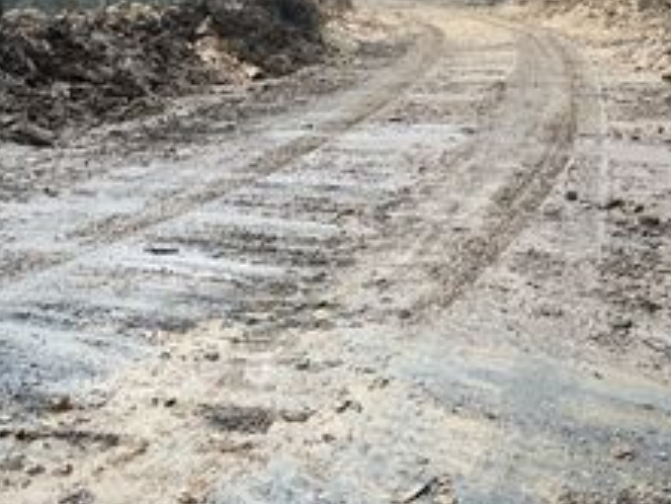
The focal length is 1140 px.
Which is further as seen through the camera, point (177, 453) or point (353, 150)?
point (353, 150)

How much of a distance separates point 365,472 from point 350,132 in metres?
5.00

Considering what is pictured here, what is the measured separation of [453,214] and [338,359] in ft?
6.18

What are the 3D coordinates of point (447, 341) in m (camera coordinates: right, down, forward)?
(0.38, 0.30, 3.84)

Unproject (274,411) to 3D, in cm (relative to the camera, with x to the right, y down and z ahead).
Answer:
(-17, 46, 339)

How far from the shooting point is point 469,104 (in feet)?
28.6

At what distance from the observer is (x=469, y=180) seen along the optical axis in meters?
6.10

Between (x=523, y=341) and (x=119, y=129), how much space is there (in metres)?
4.89

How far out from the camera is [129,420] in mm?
3386

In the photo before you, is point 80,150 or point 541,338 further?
point 80,150

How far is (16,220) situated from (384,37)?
10.2 m

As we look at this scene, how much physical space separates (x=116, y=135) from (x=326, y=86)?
2886 millimetres

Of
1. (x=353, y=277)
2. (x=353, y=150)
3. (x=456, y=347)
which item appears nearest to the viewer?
(x=456, y=347)

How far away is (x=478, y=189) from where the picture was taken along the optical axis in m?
5.90

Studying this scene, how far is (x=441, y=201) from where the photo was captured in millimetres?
5688

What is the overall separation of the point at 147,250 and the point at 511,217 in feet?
5.48

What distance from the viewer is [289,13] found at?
515 inches

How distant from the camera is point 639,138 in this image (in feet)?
23.7

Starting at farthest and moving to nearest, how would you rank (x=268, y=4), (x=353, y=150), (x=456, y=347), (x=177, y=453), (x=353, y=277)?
(x=268, y=4) > (x=353, y=150) > (x=353, y=277) > (x=456, y=347) > (x=177, y=453)

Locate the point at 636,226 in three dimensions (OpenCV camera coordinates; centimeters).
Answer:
(141, -12, 520)

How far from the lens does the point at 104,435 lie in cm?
330

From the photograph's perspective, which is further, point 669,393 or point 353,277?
point 353,277

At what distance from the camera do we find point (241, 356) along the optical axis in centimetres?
379
